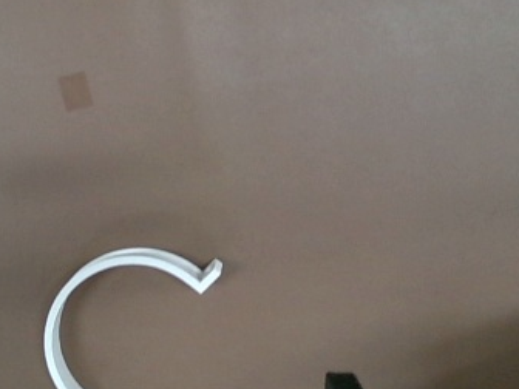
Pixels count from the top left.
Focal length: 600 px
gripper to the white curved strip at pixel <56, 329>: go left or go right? left
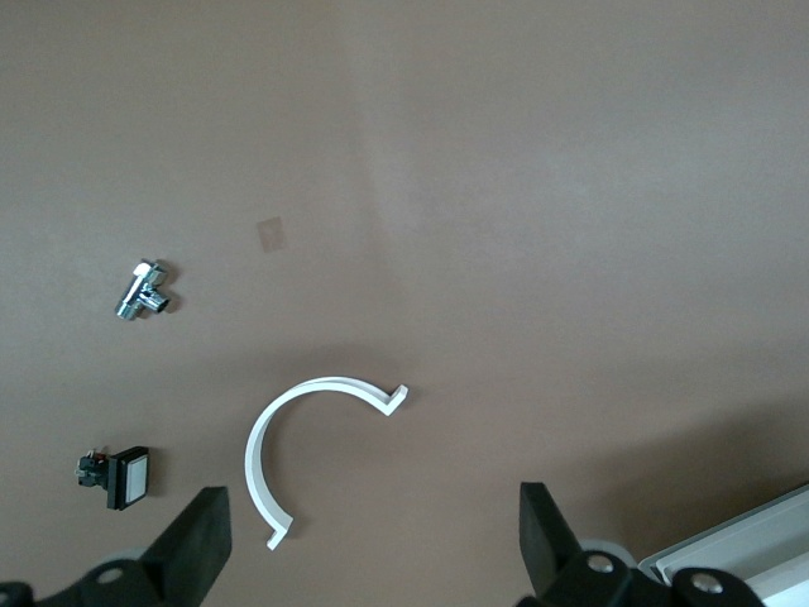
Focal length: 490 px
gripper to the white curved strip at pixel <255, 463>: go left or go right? left
